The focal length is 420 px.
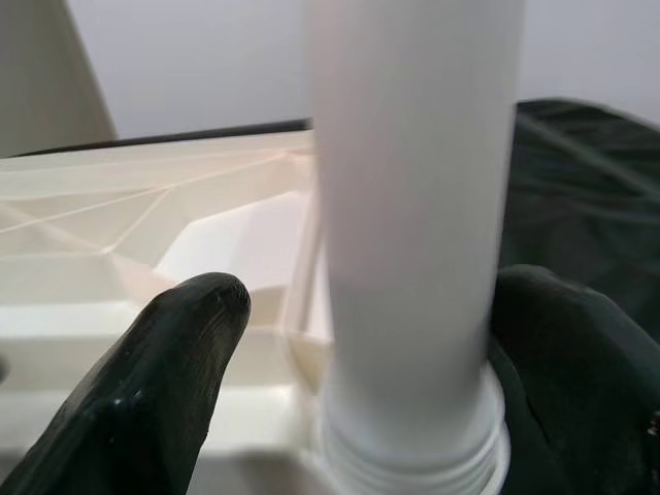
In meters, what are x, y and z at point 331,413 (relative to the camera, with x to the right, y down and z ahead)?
(0.001, 0.040, 0.097)

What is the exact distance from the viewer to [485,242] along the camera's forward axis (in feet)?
0.254

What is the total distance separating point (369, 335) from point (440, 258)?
0.021 metres

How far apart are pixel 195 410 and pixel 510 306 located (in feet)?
0.199

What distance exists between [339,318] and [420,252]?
0.025m

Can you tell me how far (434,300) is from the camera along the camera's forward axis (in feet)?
0.250

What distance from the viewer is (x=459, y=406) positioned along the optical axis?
0.087 m

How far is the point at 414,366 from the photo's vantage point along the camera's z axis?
0.081m

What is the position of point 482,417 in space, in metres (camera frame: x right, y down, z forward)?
(0.034, 0.039, 0.091)

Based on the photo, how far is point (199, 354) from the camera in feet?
0.235

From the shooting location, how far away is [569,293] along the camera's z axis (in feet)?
0.241

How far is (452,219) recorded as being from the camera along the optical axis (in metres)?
0.071

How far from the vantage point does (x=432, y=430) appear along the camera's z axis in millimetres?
86

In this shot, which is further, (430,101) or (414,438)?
(414,438)

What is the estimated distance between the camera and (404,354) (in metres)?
0.080

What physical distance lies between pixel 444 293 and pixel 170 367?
0.158 ft

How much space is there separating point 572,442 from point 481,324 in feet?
0.083

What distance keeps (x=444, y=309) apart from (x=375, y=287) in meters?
0.014

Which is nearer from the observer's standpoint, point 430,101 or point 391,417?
point 430,101

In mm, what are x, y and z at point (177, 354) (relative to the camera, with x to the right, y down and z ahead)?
(-24, 18, 65)
